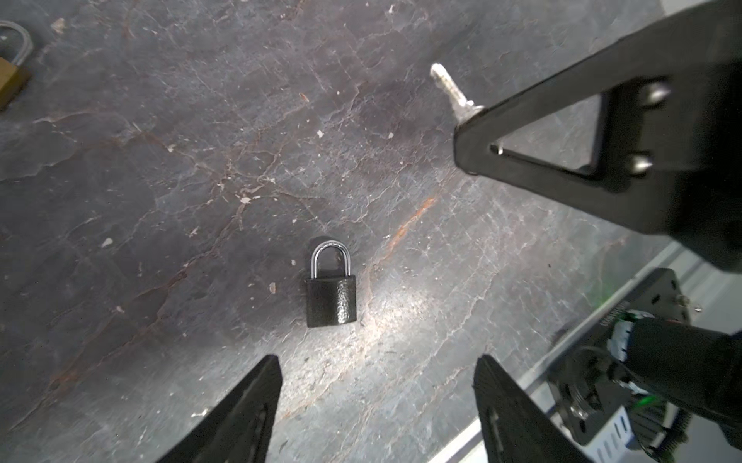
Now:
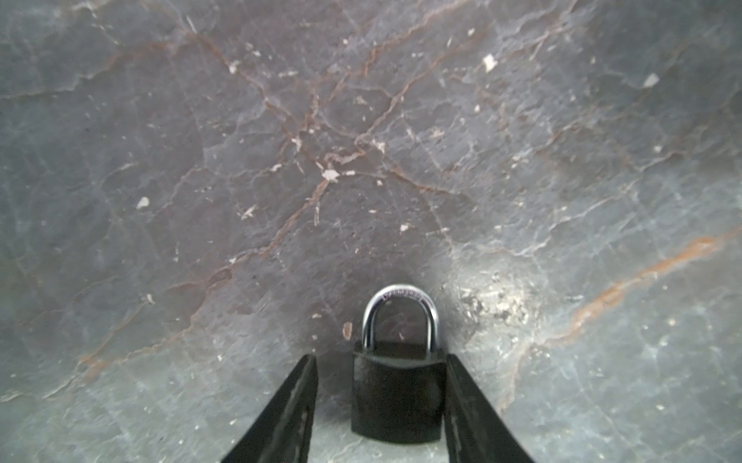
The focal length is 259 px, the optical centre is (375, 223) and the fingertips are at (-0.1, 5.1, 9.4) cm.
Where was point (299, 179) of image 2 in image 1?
[226, 206]
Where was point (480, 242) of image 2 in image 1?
[336, 219]
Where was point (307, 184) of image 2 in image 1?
[231, 208]
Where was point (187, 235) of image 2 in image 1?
[148, 256]
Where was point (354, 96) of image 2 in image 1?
[252, 156]
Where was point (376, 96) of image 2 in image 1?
[264, 155]
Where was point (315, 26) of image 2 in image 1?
[222, 123]
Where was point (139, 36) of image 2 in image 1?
[95, 135]
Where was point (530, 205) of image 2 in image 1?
[355, 196]
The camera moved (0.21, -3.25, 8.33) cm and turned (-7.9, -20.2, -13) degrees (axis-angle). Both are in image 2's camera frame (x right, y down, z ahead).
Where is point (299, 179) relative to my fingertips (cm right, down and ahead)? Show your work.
In image 1: (226, 206)
Lens distortion: small
With the camera's turn undone = (226, 206) rotated by (7.9, 20.2, 13) degrees = (338, 153)
Disparity in x = 338 - 299 = 39 px
Pixels from centre = 338 - 375 = -37 px
Depth = (focal length * move right - pixels from centre * move ahead) / disparity = (259 * 0.21 - (-37) * 8.33) / 39 = (54.39 - (-308.21)) / 39 = 362.6 / 39 = 9.3 cm
Right of the camera = (x - centre x) * depth / focal length = (299 - 375) * 9.3 / 259 = -2.7 cm
Down from the camera = (y - centre y) * depth / focal length = (179 - 223) * 9.3 / 259 = -1.6 cm
Offset = (right, down, depth) - fingertips = (-2.7, -1.6, 9.3) - (-0.1, 5.1, 9.4) = (-2.6, -6.7, -0.1) cm
Between the fingers? no
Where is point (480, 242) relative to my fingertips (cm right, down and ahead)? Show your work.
In image 1: (336, 219)
Lens distortion: small
With the camera's turn undone = (336, 219) rotated by (7.9, 20.2, 13) degrees = (434, 184)
Disparity in y = 184 - 242 = -58 px
Pixels from centre = 184 - 223 = -39 px
Depth = (focal length * move down - pixels from centre * move ahead) / disparity = (259 * (-3.25) - (-39) * 8.33) / (-58) = (-841.75 - (-324.87)) / (-58) = -516.88 / (-58) = 8.9 cm
Right of the camera = (x - centre x) * depth / focal length = (480 - 375) * 8.9 / 259 = 3.6 cm
Down from the camera = (y - centre y) * depth / focal length = (242 - 223) * 8.9 / 259 = 0.7 cm
Offset = (right, down, depth) - fingertips = (3.6, 0.7, 8.9) - (-0.1, 5.1, 9.4) = (3.7, -4.4, -0.5) cm
Between the fingers? no
